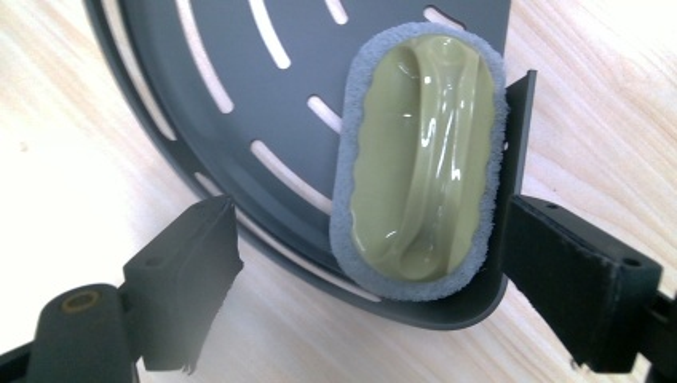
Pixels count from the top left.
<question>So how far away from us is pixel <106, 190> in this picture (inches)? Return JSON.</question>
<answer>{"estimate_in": 8}</answer>
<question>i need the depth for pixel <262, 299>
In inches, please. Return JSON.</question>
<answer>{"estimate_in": 8}</answer>
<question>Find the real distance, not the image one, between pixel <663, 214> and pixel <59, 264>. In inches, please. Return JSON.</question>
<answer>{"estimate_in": 14}</answer>
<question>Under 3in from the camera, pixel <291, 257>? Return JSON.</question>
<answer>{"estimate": false}</answer>
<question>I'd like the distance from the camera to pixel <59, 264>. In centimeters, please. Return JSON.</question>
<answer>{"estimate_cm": 20}</answer>
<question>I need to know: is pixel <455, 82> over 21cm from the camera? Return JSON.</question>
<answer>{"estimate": false}</answer>
